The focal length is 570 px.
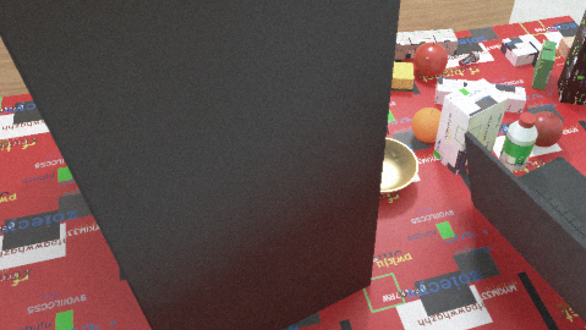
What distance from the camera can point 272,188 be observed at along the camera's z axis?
62.8 cm

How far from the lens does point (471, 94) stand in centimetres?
98.9

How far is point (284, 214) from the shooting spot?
0.67 m

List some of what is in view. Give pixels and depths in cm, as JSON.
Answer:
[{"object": "box", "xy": [543, 65], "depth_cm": 117.8}]

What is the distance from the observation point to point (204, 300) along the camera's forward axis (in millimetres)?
707

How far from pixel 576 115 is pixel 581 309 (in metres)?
0.51

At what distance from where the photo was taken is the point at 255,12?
475mm

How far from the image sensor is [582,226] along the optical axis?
0.94 meters

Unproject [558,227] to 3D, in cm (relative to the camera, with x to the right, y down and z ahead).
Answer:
(35.6, 8.4, 71.9)

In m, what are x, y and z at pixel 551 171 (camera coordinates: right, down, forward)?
(0.495, 0.011, 1.036)

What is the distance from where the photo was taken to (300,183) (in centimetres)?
64.5

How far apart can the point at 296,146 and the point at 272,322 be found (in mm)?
336

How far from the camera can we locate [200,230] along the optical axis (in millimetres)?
618

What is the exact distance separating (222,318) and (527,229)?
1.536 feet

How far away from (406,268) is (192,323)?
0.37 m
